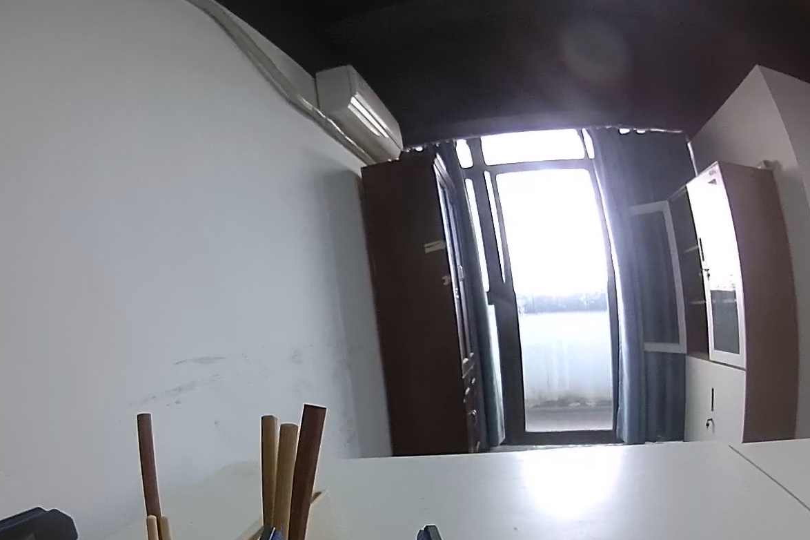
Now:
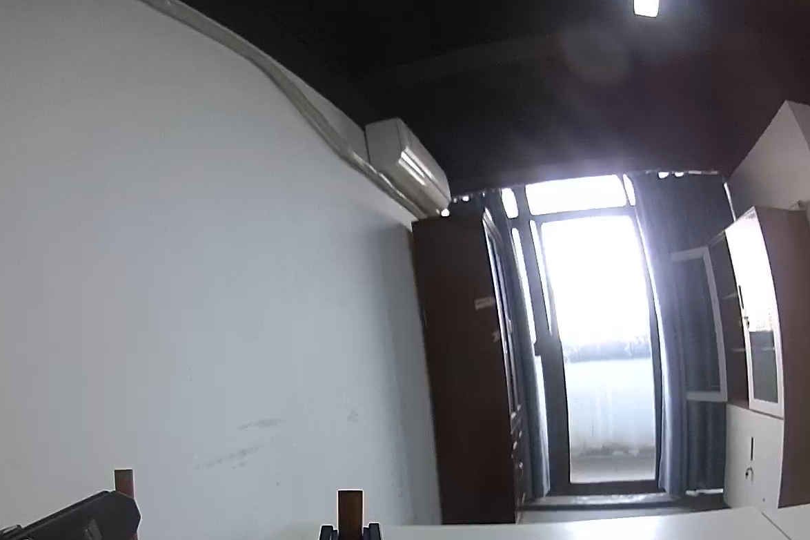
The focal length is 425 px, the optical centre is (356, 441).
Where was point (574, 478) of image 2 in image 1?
[529, 427]
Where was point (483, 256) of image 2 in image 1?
[435, 204]
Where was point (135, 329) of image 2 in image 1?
[67, 263]
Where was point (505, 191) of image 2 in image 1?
[459, 141]
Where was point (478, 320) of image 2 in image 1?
[428, 264]
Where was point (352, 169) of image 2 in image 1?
[301, 115]
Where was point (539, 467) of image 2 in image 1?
[494, 414]
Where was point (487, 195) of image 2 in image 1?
[441, 145]
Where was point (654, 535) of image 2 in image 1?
[620, 464]
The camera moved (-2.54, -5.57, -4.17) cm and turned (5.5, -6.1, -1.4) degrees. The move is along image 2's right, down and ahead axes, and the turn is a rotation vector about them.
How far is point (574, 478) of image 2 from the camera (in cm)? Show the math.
Same point in image 1: (529, 427)
Lens distortion: too large to triangulate
Estimated depth ~ 257.2 cm
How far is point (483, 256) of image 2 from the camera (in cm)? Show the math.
Same point in image 1: (435, 204)
Lens distortion: too large to triangulate
Estimated depth ~ 174.9 cm
